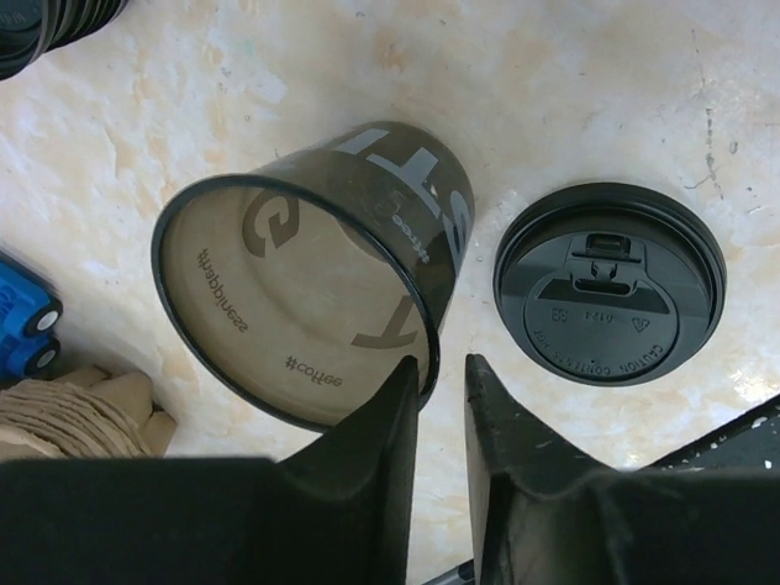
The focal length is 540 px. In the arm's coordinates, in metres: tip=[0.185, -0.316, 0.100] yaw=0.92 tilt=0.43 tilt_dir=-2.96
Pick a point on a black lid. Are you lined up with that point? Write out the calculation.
Black lid: pixel (609, 264)
Going straight down, the gripper lands at: (505, 240)
Offset right in the picture ≈ 0.040 m
Offset up in the picture ≈ 0.002 m
Picture right, in the arm's axes = (cos(yaw), sin(yaw)) = (cos(0.92), sin(0.92)) = (0.606, 0.796)
Picture up, in the arm's axes = (-sin(yaw), cos(yaw)) = (-0.796, 0.606)
Move = offset right × picture right + offset up × picture up = 0.040 × (0.606, 0.796) + 0.002 × (-0.796, 0.606) = (0.023, 0.033) m
New position = tip + move = (0.185, -0.316) + (0.023, 0.033) = (0.208, -0.283) m
Distance to move = √(0.023² + 0.033²) = 0.040 m
Lined up (within 0.02 m)? 0.040 ≥ 0.02, so no
